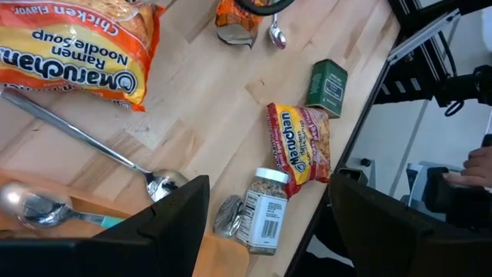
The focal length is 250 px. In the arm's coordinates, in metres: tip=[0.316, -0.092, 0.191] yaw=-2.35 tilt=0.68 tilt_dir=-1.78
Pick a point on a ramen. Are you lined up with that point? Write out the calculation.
Ramen: at (73, 50)
Where the gripper would land if it went straight down: (156, 157)
Error right in the image ≈ -0.076 m
Error up in the image ≈ 0.092 m
Image right, in the arm's axes = (cos(yaw), sin(yaw)) = (cos(-2.35), sin(-2.35)) = (-0.703, -0.711)
Image up, in the arm's axes = (-sin(yaw), cos(yaw)) = (0.711, -0.703)
Move = error right * image right + error up * image up = -0.076 * (-0.703, -0.711) + 0.092 * (0.711, -0.703) = (0.119, -0.011) m
Target = tip + move = (0.316, -0.092) + (0.119, -0.011) = (0.435, -0.103) m
Length of the move = sqrt(0.119^2 + (-0.011)^2) = 0.120 m
Lined up (within 0.02 m)? 0.120 >= 0.02, so no
